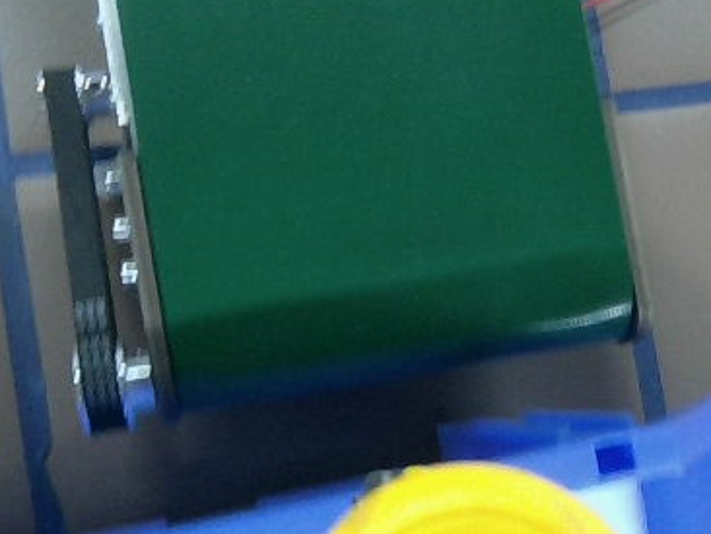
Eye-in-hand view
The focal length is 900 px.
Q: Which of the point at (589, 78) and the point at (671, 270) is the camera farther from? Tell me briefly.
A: The point at (671, 270), by depth.
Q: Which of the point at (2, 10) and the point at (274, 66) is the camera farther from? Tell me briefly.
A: The point at (2, 10), by depth.
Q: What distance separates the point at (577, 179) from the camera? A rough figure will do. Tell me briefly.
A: The point at (577, 179) sits about 29 cm away.
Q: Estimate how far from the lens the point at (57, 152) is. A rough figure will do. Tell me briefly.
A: The depth is 31 cm.
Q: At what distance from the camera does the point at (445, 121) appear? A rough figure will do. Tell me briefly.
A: About 28 cm.
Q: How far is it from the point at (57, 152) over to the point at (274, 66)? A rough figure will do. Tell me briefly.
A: Estimated: 8 cm.
